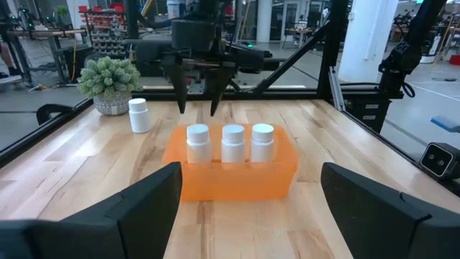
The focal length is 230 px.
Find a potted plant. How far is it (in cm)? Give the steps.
Pixel: (108, 85)
Edge pixels: (93, 99), (131, 64)
Span in pixels = sqrt((131 - 93)^2 + (99 - 64)^2) = 52 px
Actual span ≈ 13.7 cm
Depth = focal length * actual span / span in pixels = 230 * 13.7 / 52 = 60.6 cm
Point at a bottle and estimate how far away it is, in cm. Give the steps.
Pixel: (233, 147)
Edge pixels: (221, 143), (244, 143)
Span in pixels = 244 - 221 = 23 px
Actual span ≈ 3.7 cm
Depth = focal length * actual span / span in pixels = 230 * 3.7 / 23 = 37.0 cm
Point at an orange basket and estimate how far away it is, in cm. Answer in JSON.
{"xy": [216, 180], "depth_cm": 32.6}
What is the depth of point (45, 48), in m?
3.499
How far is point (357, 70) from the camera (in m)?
3.006
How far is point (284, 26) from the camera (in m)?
3.923
